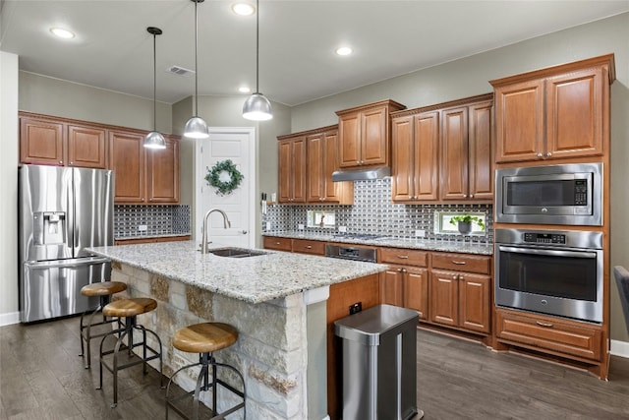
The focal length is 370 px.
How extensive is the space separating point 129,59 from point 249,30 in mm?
1676

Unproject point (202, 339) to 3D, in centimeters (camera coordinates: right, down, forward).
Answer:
(-60, 70, 197)

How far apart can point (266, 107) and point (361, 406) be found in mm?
2097

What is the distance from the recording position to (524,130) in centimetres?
318

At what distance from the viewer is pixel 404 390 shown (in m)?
2.22

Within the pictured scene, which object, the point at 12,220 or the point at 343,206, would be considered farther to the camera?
the point at 343,206

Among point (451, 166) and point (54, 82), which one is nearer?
point (451, 166)

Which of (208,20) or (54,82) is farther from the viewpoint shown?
(54,82)

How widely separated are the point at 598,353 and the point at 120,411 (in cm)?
349

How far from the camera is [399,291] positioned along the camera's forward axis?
4.05 meters

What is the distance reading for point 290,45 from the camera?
154 inches

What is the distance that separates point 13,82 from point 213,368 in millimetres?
4159

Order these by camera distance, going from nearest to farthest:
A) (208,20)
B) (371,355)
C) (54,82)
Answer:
(371,355)
(208,20)
(54,82)

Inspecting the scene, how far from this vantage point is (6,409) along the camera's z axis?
7.93 ft

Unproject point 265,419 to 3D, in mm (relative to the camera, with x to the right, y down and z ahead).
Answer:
(-266, 1145, 2006)

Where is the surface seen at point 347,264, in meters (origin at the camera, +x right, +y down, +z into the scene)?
(0.23, 0.37, 2.54)

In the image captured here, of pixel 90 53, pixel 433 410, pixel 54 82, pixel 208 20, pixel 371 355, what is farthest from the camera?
pixel 54 82

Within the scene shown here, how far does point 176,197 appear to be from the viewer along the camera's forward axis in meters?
5.80

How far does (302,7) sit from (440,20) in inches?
50.5

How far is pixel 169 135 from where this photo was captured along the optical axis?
18.7 feet

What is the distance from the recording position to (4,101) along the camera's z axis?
406 centimetres

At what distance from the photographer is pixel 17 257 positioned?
165 inches

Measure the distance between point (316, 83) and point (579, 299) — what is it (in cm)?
387
